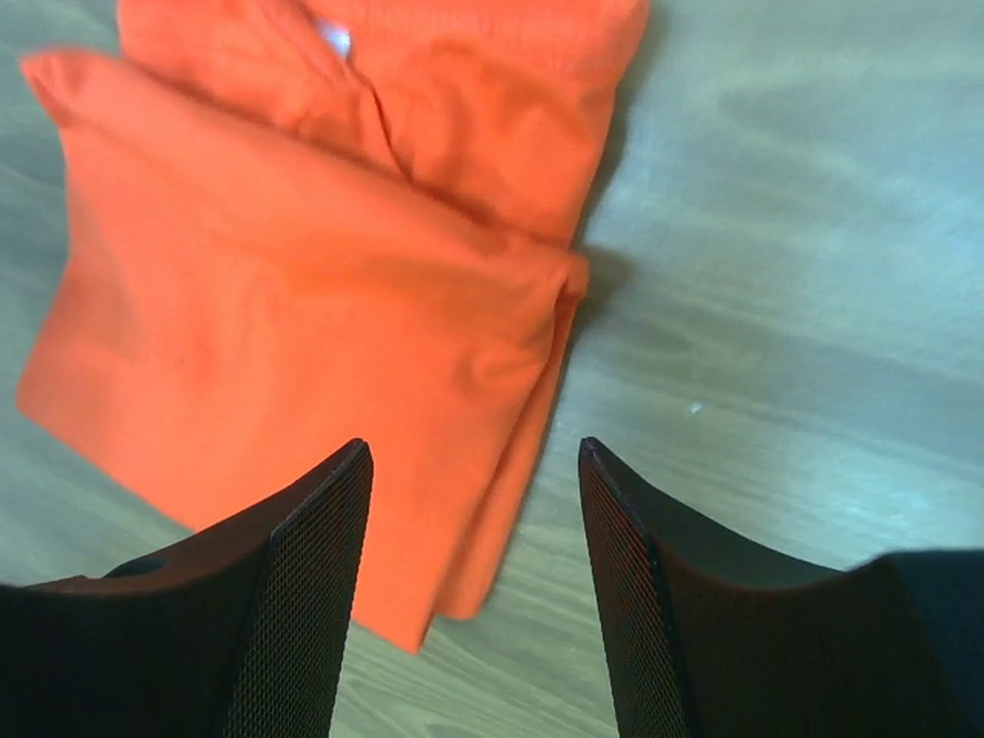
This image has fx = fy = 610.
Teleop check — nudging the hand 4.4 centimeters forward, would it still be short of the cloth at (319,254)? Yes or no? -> Yes
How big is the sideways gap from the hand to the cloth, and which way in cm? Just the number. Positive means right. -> -5.3
